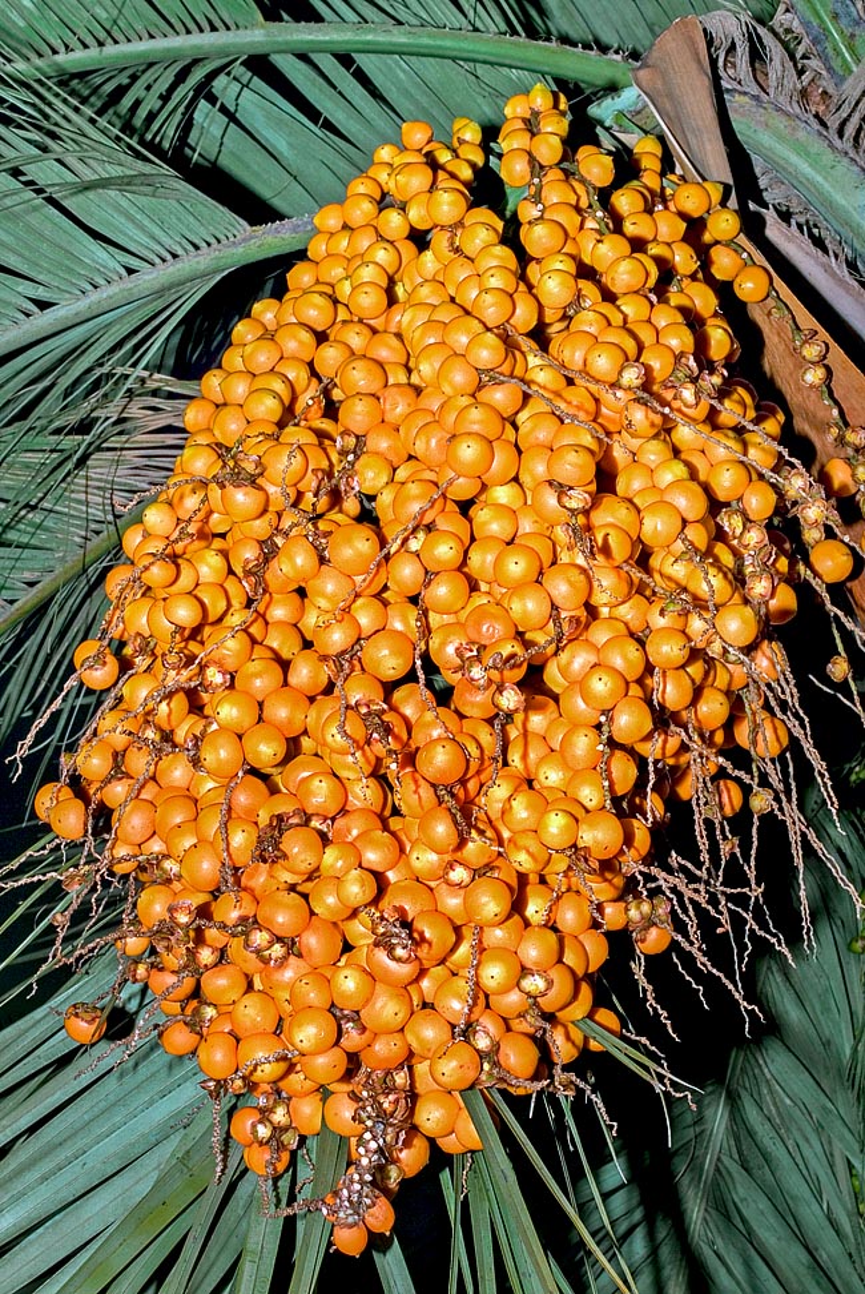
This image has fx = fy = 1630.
what depth is the pindo palm fruit at (443, 646) at
Report lengths in centimetres. Tell me briefly.
83.6cm or so.
camera to the point at (477, 896) longer than camera to the point at (759, 139)? Answer yes or no.
no
How far does the point at (644, 607) lie from the point of view of this shot (centimetres)? Tell me briefly.
83.7cm or so.
what depth is the point at (568, 449) at
Report lengths in centimetres. Answer in a sentence.
I'd say 81.4cm.
